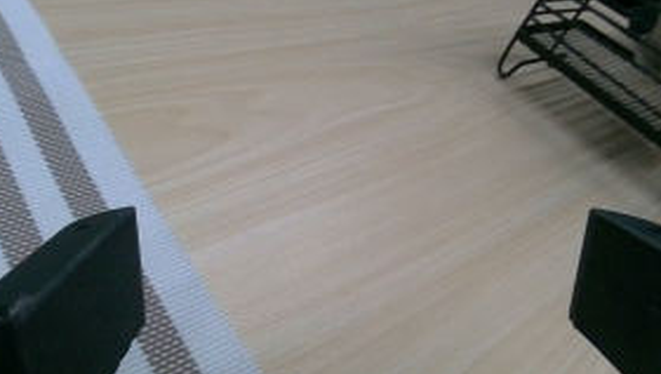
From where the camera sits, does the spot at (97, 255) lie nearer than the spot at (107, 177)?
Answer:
Yes
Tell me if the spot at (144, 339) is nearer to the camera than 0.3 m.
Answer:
Yes
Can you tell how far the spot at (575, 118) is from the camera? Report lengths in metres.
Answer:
0.319 m
